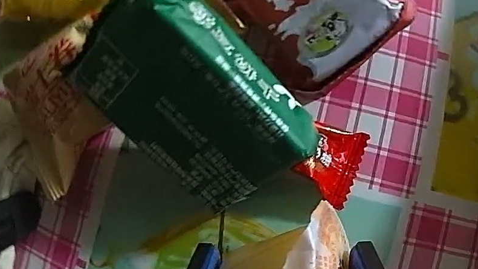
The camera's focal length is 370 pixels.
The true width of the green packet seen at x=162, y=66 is 45 mm.
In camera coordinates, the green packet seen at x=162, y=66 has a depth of 94 mm.
